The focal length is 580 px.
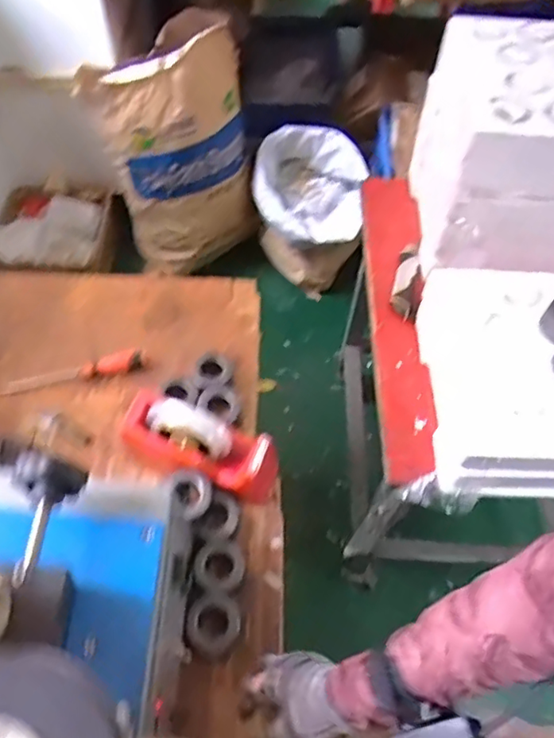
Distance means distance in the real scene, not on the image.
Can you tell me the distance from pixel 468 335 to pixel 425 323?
0.072 metres

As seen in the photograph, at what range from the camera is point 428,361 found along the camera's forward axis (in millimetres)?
859

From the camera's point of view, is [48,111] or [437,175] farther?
[48,111]

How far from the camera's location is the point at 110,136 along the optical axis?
4.806ft

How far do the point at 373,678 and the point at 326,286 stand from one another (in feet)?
4.443

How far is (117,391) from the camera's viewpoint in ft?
2.831

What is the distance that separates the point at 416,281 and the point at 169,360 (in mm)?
418

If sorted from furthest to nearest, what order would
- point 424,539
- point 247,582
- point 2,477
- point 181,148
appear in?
1. point 181,148
2. point 424,539
3. point 247,582
4. point 2,477

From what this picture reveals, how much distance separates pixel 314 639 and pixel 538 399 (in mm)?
954

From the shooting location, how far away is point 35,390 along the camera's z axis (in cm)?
84.7

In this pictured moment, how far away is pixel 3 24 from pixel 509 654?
5.373ft

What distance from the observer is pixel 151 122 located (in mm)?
1398

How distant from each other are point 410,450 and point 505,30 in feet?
1.973

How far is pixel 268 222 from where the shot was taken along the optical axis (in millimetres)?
1603

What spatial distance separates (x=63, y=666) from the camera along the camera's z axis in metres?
0.340

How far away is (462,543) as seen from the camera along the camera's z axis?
46.81 inches

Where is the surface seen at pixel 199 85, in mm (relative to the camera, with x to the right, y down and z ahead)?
(-187, -681, 1379)

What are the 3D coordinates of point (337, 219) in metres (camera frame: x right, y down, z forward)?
(0.163, -0.404, 1.571)

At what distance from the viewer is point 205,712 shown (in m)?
0.621

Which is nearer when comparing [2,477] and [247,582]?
[2,477]

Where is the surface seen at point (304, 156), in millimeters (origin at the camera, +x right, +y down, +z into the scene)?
(74, -587, 1596)

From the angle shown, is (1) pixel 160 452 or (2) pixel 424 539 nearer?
(1) pixel 160 452

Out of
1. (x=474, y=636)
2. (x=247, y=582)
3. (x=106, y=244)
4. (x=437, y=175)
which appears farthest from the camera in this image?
(x=106, y=244)
